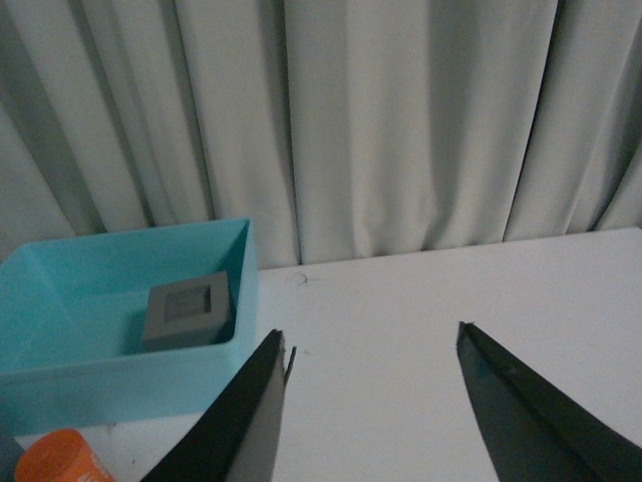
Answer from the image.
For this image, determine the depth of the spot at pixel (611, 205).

62.4 cm

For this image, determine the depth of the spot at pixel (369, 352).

47.4 cm

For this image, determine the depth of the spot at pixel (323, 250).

61.1 cm

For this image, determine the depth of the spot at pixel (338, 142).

49.3 cm

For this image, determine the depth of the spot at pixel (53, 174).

51.9 cm

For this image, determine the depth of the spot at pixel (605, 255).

59.4 cm

